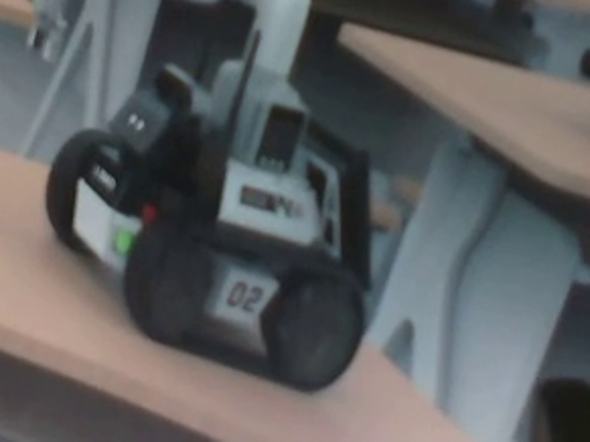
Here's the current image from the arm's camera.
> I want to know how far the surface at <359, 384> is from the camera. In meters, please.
0.180 m
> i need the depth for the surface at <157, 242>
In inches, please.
7.9 in
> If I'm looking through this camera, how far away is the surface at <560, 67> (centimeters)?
15.9 cm
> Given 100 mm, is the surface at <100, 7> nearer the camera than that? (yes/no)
No
